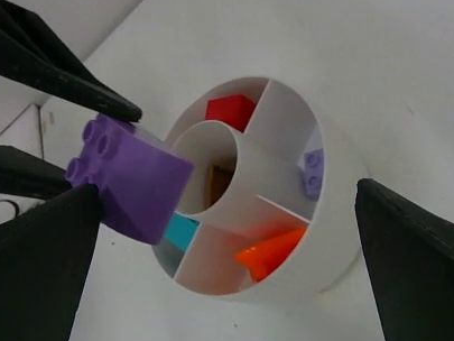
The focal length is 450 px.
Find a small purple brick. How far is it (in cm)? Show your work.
Position in the image: (313, 173)
Opposite edges: (312, 150), (312, 200)
Span in pixels = 200 - 150 = 50 px
Physical span ~ 3.6 cm
Depth = focal length * physical span / span in pixels = 450 * 3.6 / 50 = 32.4 cm
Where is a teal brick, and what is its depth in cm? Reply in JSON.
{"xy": [181, 231], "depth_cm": 29.6}
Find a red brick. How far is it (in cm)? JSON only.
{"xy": [230, 110], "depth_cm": 31.2}
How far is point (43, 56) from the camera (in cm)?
17.8
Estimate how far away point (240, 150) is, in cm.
26.0
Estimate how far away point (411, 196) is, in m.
0.306
